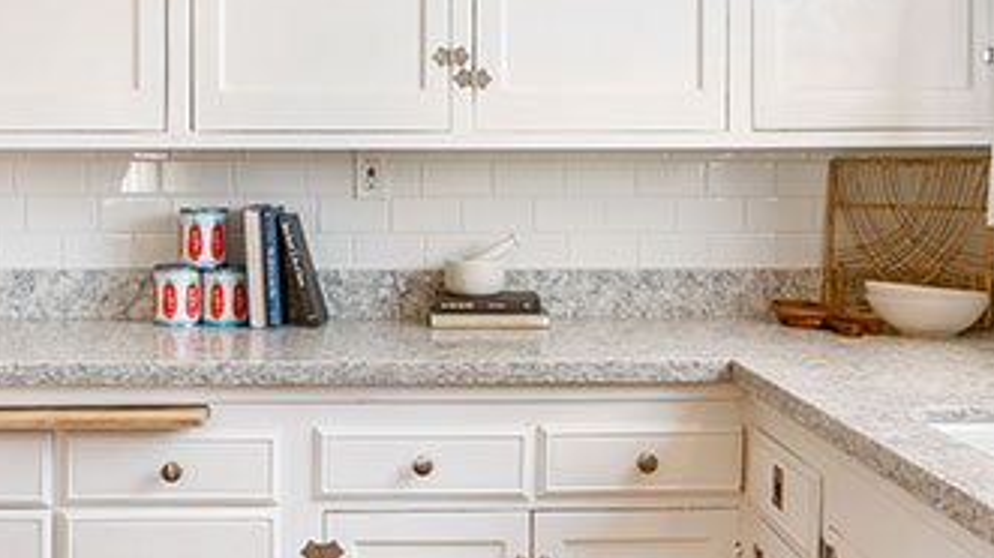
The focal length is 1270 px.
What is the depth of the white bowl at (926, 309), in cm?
255.7
